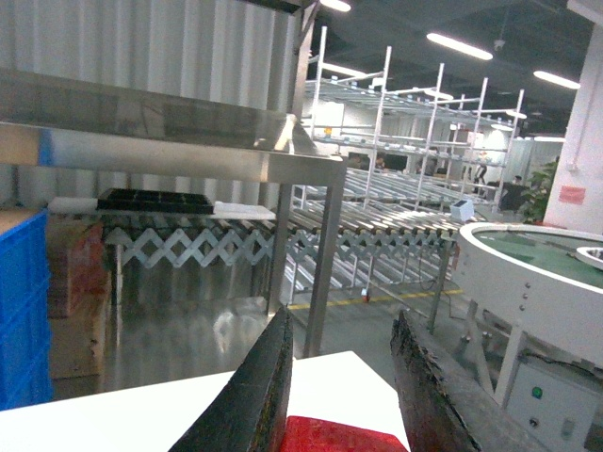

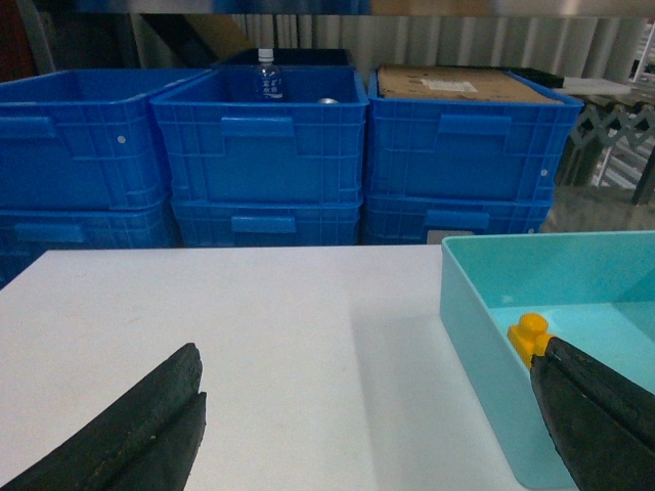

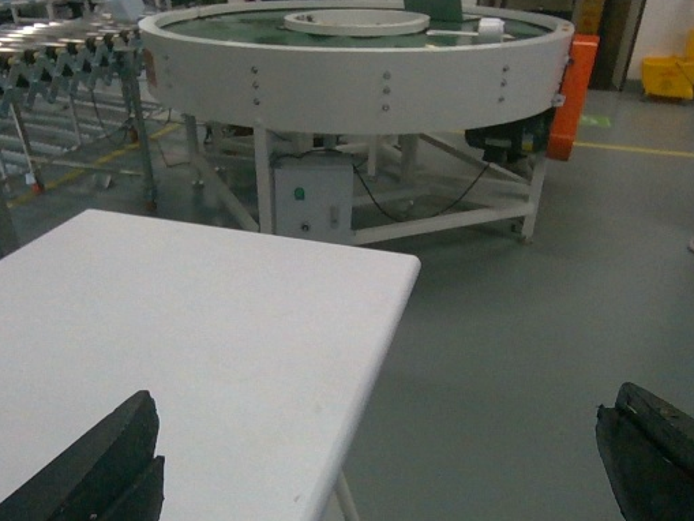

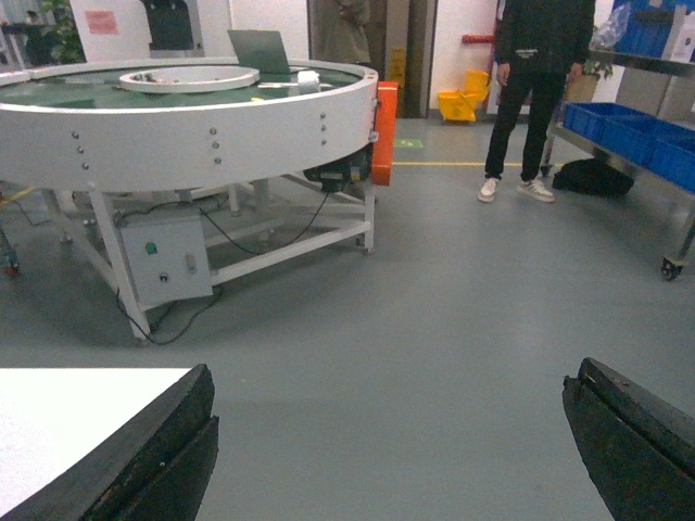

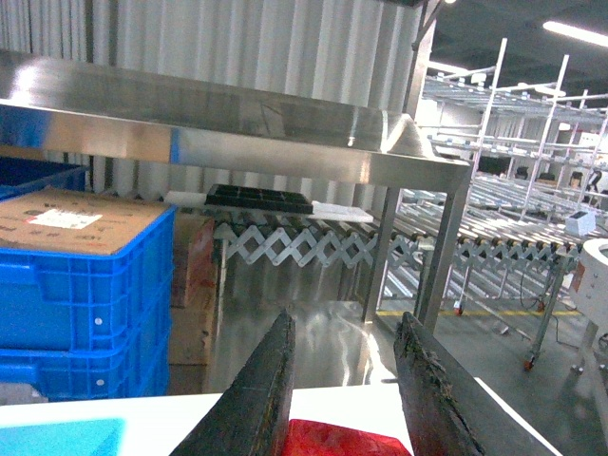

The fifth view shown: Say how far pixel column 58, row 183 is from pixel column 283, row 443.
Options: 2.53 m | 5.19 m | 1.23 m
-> 1.23 m
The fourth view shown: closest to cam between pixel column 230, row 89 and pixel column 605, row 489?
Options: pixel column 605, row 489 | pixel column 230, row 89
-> pixel column 605, row 489
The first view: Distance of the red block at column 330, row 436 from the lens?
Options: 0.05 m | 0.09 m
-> 0.09 m
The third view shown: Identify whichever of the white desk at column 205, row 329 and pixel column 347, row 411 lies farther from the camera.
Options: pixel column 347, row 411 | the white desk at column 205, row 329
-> the white desk at column 205, row 329
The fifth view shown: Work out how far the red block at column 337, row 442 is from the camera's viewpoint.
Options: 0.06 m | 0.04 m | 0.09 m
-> 0.09 m
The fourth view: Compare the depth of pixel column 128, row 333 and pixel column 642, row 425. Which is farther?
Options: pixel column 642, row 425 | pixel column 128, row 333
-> pixel column 128, row 333
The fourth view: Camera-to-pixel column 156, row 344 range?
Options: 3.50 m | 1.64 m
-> 1.64 m
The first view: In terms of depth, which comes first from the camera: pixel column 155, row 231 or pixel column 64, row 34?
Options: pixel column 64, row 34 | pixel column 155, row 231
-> pixel column 155, row 231
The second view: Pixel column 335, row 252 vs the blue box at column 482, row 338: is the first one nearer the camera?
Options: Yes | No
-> No
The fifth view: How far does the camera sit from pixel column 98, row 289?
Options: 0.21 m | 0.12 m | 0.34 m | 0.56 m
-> 0.56 m
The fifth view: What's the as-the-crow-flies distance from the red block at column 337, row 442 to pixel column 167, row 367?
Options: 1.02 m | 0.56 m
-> 1.02 m
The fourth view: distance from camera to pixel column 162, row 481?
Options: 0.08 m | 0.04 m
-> 0.08 m
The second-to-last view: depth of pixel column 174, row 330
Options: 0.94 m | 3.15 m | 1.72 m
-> 1.72 m
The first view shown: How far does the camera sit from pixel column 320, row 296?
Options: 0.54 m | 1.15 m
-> 1.15 m
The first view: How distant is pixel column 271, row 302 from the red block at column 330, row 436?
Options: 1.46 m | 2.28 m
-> 1.46 m
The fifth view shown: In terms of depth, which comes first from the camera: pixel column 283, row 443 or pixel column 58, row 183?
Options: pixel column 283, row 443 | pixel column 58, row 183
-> pixel column 283, row 443
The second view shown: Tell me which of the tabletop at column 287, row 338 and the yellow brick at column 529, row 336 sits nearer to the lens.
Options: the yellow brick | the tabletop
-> the yellow brick
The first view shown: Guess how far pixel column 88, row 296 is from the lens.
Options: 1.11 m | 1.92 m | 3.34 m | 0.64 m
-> 1.11 m
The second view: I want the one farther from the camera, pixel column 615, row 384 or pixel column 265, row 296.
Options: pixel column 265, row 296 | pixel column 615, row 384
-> pixel column 265, row 296
